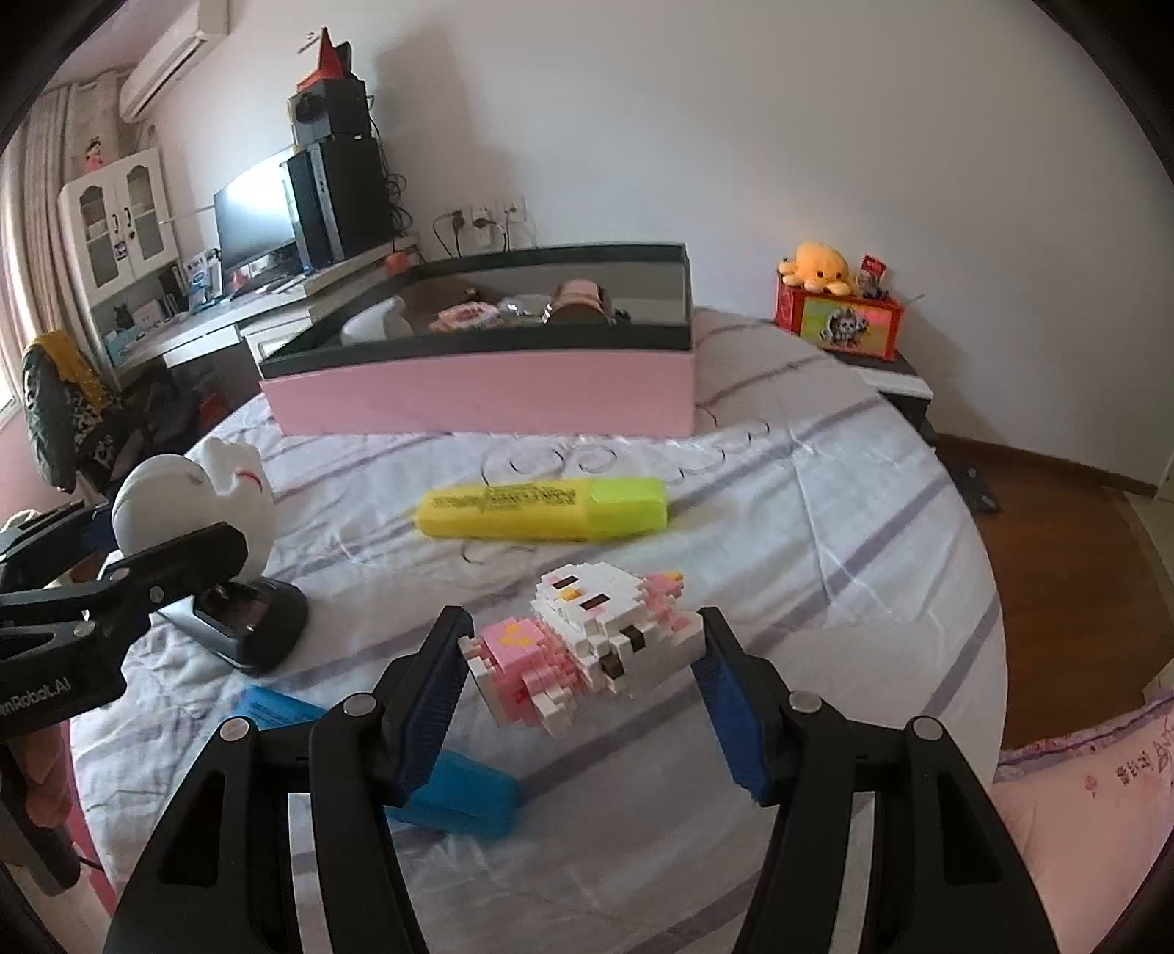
- If the small pink toy @ [605, 630] tows the plush octopus @ [817, 266] behind it, which way is the pair heading in the image, left or right?
= left
- When the yellow highlighter @ [625, 505] is pulled away from the plush octopus @ [817, 266], which side of the yellow highlighter @ [625, 505] goes last, left or right?
= right
- Suppose a lens blur is added that grows stronger with distance from the camera. Which of the yellow highlighter @ [625, 505] or the small pink toy @ [605, 630] would be more blurred?
= the yellow highlighter
- Which of the yellow highlighter @ [625, 505] or the plush octopus @ [817, 266] could a straight wire from the camera reach only using the longer length?
= the plush octopus
